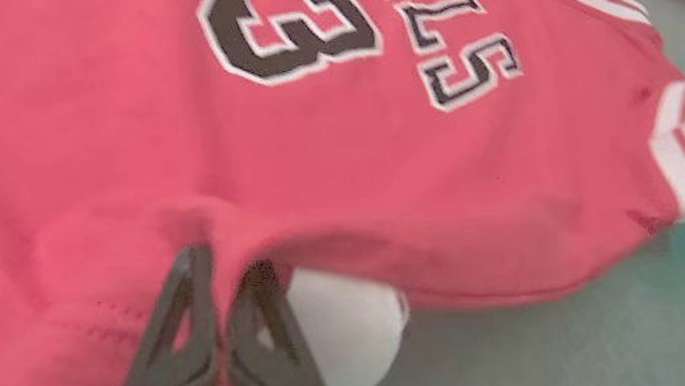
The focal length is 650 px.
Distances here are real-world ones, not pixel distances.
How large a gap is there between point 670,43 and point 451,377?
1.065ft

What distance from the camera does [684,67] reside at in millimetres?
432

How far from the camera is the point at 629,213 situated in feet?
0.940

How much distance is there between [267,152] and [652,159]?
180 millimetres

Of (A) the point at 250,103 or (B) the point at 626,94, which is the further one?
(B) the point at 626,94

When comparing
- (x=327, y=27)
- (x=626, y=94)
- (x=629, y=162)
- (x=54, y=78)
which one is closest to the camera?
(x=54, y=78)

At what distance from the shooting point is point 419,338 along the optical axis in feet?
0.694

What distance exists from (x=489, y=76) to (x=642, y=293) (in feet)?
0.357

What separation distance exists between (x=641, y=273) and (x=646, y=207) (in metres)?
0.028

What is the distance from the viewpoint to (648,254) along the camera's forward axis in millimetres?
304

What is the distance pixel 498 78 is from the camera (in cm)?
30.5

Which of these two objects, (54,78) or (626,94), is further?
(626,94)

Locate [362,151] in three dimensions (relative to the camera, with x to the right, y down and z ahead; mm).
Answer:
(6, -14, 237)

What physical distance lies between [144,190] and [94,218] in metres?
0.018

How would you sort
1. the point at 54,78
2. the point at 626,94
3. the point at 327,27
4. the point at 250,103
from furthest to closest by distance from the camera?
the point at 626,94 → the point at 327,27 → the point at 250,103 → the point at 54,78

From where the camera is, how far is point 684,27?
47.9 centimetres

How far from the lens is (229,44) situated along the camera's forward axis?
0.229 m

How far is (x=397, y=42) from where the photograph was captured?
0.930 feet

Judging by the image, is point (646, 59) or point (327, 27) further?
point (646, 59)

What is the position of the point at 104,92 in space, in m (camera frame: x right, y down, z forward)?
(-0.072, -0.031, 0.193)

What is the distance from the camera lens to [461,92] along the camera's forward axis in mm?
287

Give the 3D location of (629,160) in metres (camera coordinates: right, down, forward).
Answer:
(0.122, -0.014, 0.310)

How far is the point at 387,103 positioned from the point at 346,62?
22 millimetres
